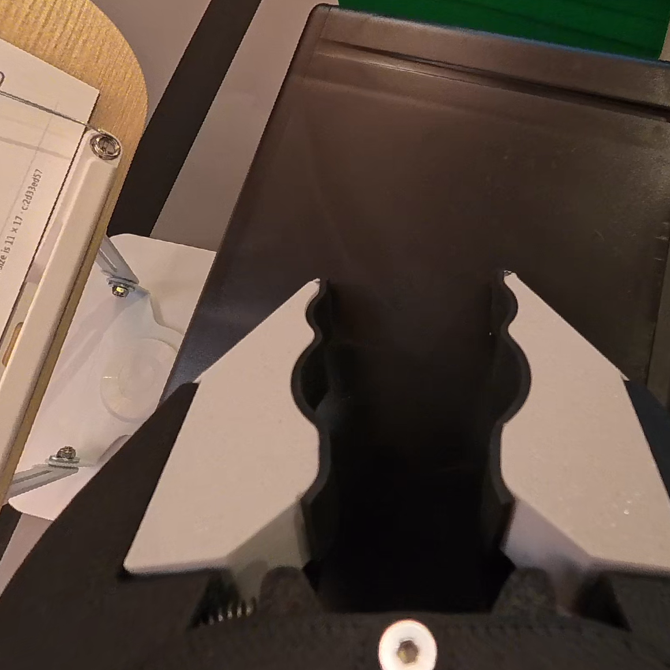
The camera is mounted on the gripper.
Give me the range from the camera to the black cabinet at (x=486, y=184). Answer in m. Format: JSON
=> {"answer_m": 0.154}
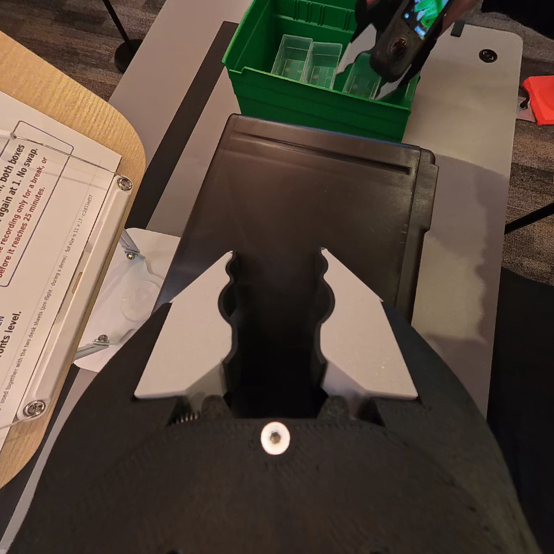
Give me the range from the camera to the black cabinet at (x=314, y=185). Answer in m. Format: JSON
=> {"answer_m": 0.165}
